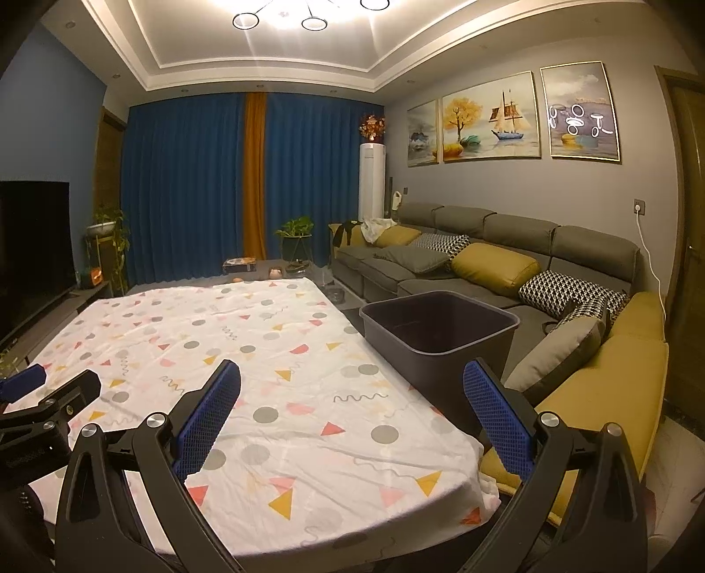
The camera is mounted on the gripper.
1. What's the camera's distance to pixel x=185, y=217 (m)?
2.836
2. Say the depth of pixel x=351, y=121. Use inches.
130.7
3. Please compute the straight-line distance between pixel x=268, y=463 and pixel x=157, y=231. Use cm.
350.9
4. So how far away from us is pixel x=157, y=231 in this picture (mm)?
2709
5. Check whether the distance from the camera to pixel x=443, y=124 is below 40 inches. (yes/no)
no
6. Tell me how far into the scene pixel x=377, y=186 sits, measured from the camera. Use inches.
133.8
